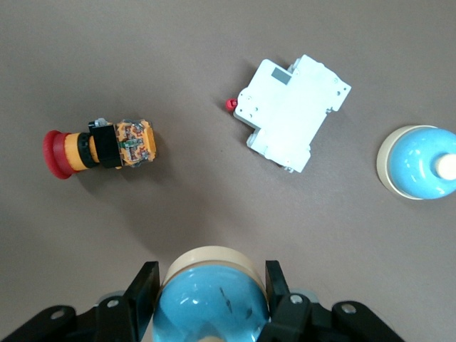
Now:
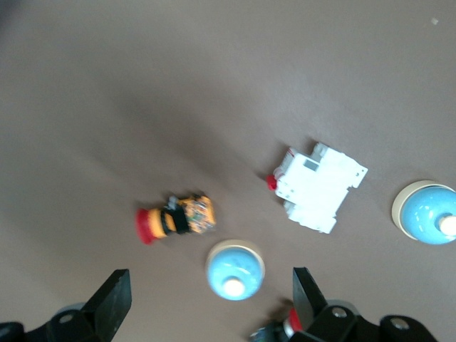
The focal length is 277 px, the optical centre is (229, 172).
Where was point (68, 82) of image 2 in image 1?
out of view
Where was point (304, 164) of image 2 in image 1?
[273, 75]
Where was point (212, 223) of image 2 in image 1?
[149, 152]
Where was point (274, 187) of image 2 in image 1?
[233, 105]
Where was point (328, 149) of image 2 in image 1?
[303, 57]
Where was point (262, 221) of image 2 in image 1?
[218, 165]
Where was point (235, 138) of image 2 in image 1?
[189, 51]
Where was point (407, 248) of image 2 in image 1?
[394, 212]
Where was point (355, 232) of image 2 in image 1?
[332, 188]
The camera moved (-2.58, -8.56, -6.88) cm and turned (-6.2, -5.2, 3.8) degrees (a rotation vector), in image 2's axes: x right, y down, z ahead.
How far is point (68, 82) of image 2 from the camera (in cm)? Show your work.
Match in image 1: out of view, so can't triangulate
Depth by eye ≈ 27.4 cm
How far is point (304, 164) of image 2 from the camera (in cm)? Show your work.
Match in image 1: (273, 75)
Lens distortion: small
With the camera's turn undone = (273, 75) rotated by (6.2, 5.2, -3.8) degrees = (294, 34)
Parallax in y = 34 − 164 = -130 px
Pixels from centre = 34 − 172 = -138 px
Depth = (focal length × move down − pixels from centre × move ahead) ÷ parallax = (277 × (-8.56) − (-138) × (-6.88)) ÷ (-130) = (-2371.12 − 949.44) ÷ (-130) = -3320.56 ÷ (-130) = 25.5 cm
